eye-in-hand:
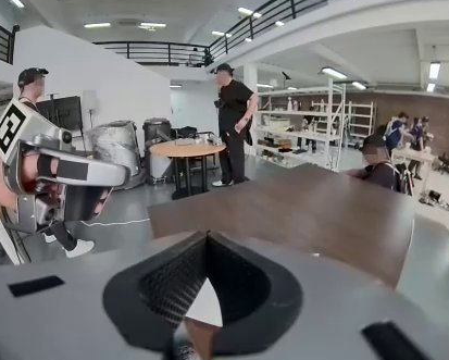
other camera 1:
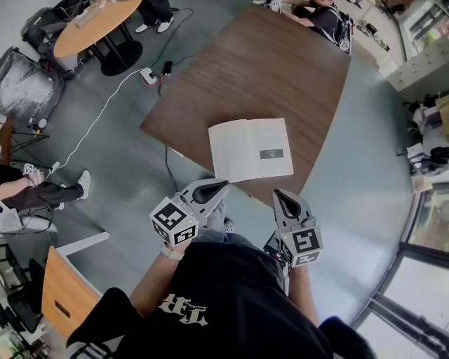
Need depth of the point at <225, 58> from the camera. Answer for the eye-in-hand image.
3.69 m
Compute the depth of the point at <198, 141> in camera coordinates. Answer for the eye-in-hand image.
2.20 m
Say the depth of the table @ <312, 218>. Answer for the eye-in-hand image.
0.65 m
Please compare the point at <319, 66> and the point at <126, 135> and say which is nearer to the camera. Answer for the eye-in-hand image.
the point at <126, 135>
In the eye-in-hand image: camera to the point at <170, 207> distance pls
0.74 m
